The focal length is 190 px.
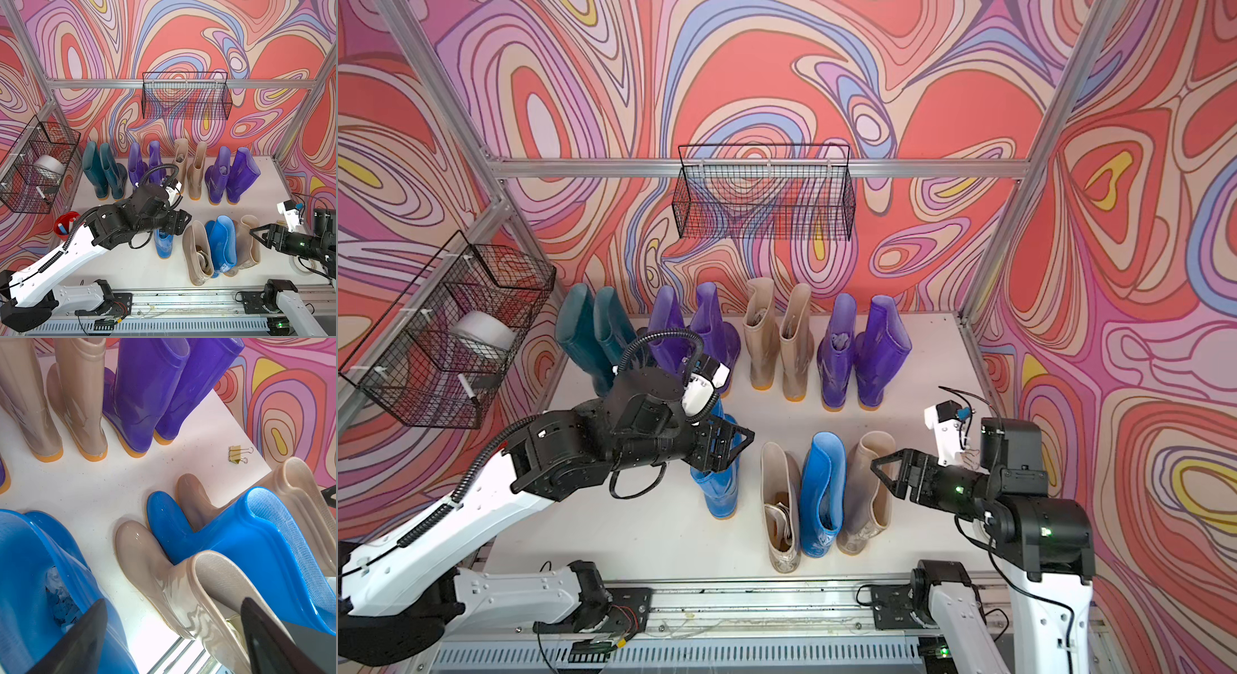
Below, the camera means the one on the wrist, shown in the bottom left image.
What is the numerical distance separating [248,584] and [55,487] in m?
0.397

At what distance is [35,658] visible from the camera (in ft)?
0.382

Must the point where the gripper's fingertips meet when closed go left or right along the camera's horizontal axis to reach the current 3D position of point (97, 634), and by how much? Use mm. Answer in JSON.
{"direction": "left", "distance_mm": 34}

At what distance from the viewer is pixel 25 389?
23.7 cm

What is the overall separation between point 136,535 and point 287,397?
58.3 centimetres

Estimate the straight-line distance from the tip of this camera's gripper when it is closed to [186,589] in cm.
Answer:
7.2

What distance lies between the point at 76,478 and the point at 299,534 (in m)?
0.415

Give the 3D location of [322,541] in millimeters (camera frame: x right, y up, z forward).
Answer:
(196, -41, 232)

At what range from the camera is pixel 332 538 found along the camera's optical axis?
22.6 cm

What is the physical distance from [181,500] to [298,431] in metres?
0.437

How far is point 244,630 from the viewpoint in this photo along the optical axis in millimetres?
92

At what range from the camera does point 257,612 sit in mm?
81

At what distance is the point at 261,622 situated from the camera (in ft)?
0.247

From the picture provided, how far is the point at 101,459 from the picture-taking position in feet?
1.457

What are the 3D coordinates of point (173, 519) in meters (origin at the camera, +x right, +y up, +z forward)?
(0.012, -0.026, 0.398)

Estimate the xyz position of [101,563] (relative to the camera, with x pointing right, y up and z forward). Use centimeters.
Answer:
(-13.1, -10.8, 38.0)

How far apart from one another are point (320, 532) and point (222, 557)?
163 millimetres

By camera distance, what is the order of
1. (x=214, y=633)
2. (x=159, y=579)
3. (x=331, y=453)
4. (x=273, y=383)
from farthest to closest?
1. (x=273, y=383)
2. (x=331, y=453)
3. (x=159, y=579)
4. (x=214, y=633)

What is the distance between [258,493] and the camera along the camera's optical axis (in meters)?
0.199

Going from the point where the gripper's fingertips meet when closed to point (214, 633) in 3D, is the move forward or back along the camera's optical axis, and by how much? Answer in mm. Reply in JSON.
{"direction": "forward", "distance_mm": 62}

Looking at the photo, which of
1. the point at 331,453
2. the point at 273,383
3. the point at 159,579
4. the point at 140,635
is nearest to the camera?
the point at 159,579

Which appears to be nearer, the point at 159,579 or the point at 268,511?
the point at 268,511

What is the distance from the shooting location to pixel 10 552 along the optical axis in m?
0.153

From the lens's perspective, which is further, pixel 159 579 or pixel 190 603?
pixel 159 579

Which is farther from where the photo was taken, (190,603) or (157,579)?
(157,579)

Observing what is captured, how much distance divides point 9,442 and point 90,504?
0.658 feet

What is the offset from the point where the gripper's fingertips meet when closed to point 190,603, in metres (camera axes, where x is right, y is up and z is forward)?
(0.018, -0.034, 0.076)
